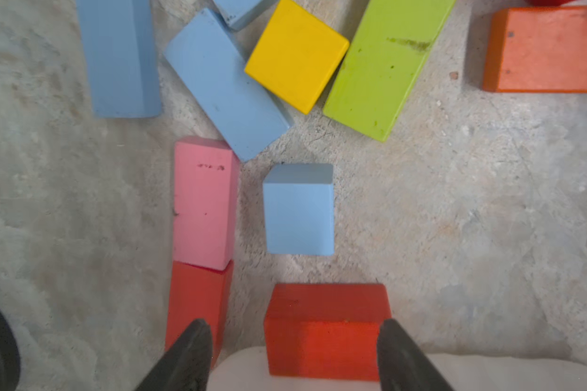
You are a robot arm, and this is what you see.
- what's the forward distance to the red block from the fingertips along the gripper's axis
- 3.0cm
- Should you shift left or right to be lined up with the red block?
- Right
